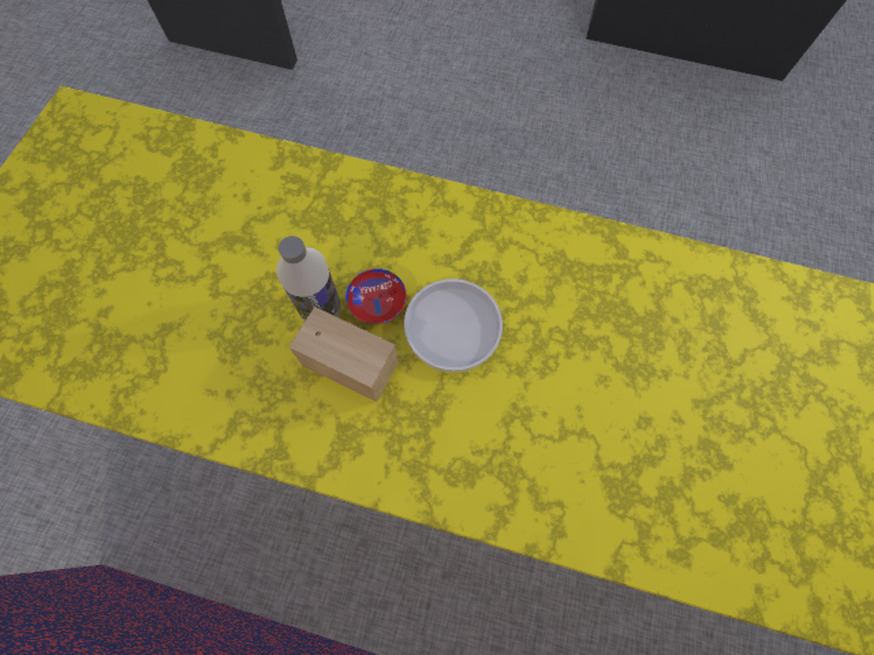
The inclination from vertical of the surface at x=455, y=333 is 90°.
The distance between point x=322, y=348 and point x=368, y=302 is 13.1 centimetres.
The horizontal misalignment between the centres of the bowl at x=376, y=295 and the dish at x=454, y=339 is 11.8 centimetres.
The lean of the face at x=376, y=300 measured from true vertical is 90°.
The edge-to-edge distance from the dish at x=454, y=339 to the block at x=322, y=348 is 2.5 centimetres.
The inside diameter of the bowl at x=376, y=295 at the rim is 8.5 centimetres.
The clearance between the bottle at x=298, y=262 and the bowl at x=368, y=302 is 1.0 centimetres.
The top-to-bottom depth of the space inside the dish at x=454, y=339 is 2.0 centimetres.
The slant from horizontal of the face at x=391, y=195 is 0°.
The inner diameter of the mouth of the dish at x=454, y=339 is 13.2 centimetres.
